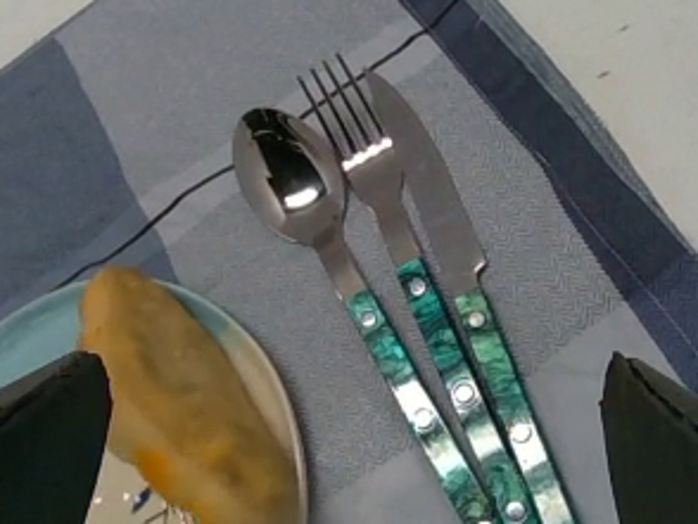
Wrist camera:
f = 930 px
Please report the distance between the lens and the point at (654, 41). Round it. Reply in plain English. It's roughly 0.36 meters from the lens.
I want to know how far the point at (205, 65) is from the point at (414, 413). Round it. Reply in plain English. I get 0.21 meters.
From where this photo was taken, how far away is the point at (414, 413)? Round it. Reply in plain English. It's roughly 0.34 meters from the lens.
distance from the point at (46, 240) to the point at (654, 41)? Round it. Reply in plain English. About 0.29 meters apart.
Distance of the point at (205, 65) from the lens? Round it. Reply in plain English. Close to 0.45 meters.
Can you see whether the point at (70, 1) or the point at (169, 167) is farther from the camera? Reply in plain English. The more distant is the point at (70, 1).
